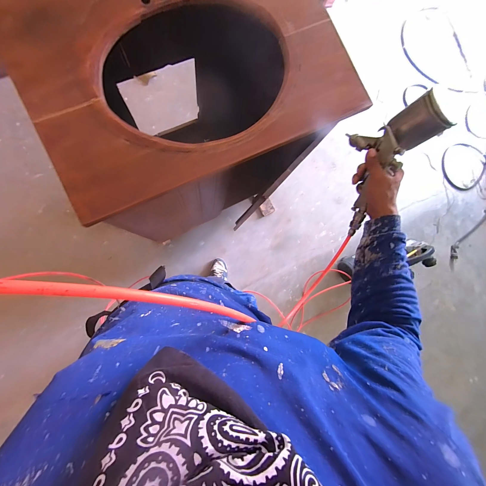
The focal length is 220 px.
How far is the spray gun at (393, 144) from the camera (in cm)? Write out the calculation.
Edges: (452, 121), (348, 235)
True size ~ 32.3 cm
Size in the image = sqrt((452 - 348)**2 + (235 - 121)**2) = 154 px
Depth = focal length * true size / size in the image = 220 * 32.3 / 154 = 46.1 cm
